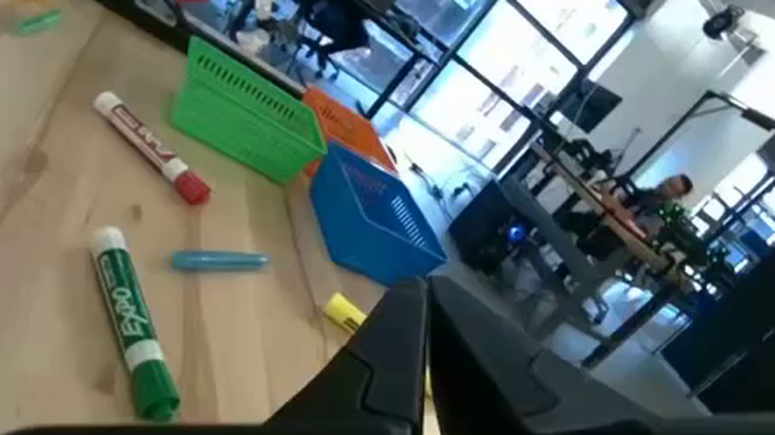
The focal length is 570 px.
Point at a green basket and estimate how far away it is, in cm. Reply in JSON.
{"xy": [234, 109], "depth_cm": 51.6}
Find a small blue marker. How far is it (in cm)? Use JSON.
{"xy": [191, 262], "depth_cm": 37.0}
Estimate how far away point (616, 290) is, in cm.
361.4
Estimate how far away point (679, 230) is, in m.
3.403
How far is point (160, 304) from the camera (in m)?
0.332
